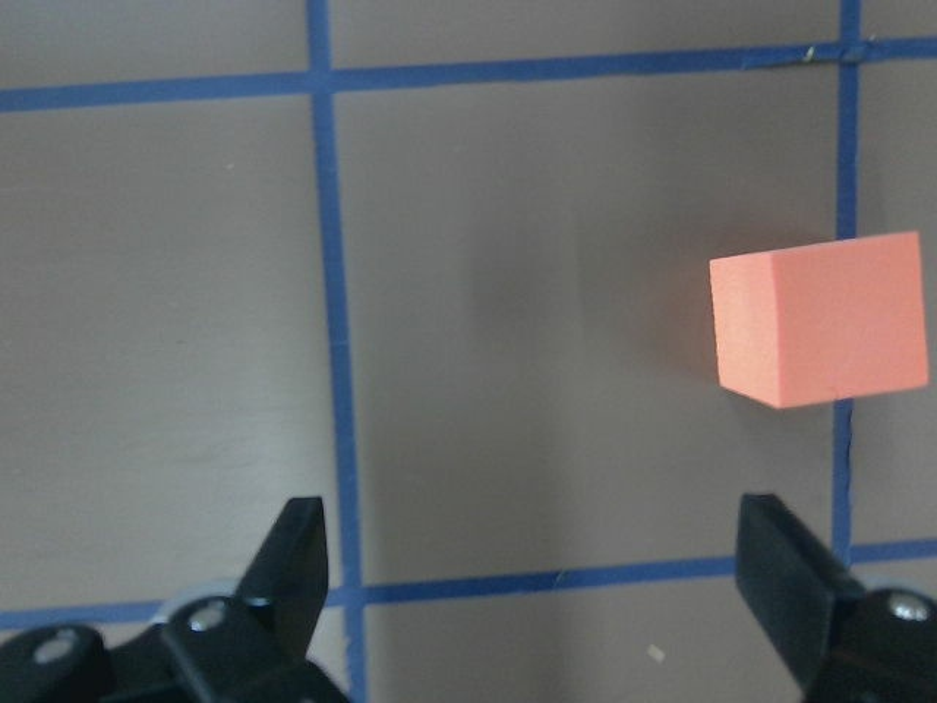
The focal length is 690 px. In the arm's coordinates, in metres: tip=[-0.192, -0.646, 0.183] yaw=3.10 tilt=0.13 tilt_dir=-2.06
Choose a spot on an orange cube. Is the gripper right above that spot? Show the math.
Orange cube: pixel (817, 321)
Going straight down, the gripper lands at: (493, 400)
Gap right in the image ~ 0.124 m
Gap up in the image ~ 0.038 m
Image right, in the arm's axes = (cos(yaw), sin(yaw)) = (cos(3.10), sin(3.10)) = (-0.999, 0.042)
Image up, in the arm's axes = (-sin(yaw), cos(yaw)) = (-0.042, -0.999)
Move = gap right * image right + gap up * image up = 0.124 * (-0.999, 0.042) + 0.038 * (-0.042, -0.999) = (-0.125, -0.033) m
Goal = tip + move = (-0.192, -0.646) + (-0.125, -0.033) = (-0.317, -0.679) m
Length of the move = sqrt((-0.125)**2 + (-0.033)**2) = 0.129 m
Lined up (within 0.02 m)? 0.129 >= 0.02, so no
